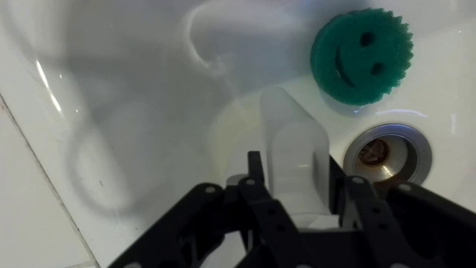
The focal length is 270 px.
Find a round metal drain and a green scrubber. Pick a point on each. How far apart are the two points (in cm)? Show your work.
Round metal drain: pixel (389, 157), depth ≈ 38.5 cm
Green scrubber: pixel (361, 53), depth ≈ 28.2 cm
Gap across the image ≈ 14.4 cm
Depth gap = 38.5 − 28.2 = 10.3 cm
Straight-line distance = √(gap across the image² + depth gap²) = √(14.4² + 10.3²) = 17.7 cm
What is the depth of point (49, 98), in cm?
14.7
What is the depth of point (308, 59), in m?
0.323
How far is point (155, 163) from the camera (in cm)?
21.8
